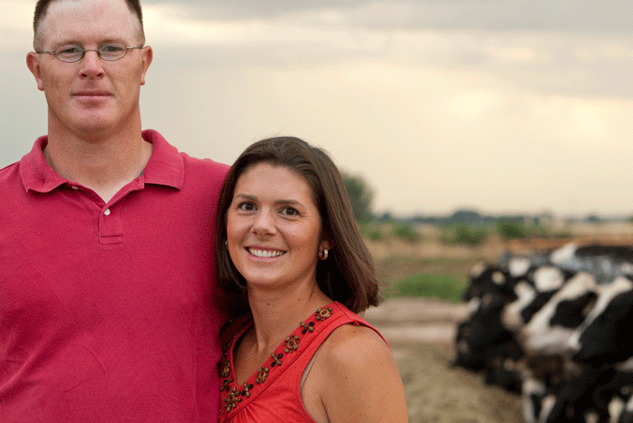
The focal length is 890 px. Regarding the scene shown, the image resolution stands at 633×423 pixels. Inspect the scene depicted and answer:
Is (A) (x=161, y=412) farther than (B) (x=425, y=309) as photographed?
No

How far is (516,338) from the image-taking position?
1232 cm

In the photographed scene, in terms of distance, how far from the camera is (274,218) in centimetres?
267

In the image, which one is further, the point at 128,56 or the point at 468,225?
the point at 468,225

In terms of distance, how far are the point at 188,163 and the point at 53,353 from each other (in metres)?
0.80

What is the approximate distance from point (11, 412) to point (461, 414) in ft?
27.5

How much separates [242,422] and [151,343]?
14.1 inches

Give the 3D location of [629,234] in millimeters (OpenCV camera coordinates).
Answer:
(10279, 741, 29547)

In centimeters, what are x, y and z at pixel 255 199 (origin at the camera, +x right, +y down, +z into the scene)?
(-18, -4, 269)

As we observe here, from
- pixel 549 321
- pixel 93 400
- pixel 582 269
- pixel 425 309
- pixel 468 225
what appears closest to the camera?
pixel 93 400

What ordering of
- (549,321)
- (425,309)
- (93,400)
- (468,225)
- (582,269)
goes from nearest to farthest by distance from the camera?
(93,400) → (549,321) → (582,269) → (425,309) → (468,225)

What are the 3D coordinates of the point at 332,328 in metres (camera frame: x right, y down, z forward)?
(0.05, 0.35, 2.65)

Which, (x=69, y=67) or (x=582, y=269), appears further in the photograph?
(x=582, y=269)

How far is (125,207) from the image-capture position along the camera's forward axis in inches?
107

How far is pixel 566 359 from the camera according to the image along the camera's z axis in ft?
35.1

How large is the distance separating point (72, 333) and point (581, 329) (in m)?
8.68

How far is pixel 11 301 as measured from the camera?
257cm

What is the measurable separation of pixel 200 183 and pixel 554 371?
29.0 ft

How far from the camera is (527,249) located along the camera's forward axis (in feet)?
74.1

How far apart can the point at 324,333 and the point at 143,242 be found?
60 cm

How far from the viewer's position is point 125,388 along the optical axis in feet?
8.32

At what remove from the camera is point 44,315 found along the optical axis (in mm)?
2563

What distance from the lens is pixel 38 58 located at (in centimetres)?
276
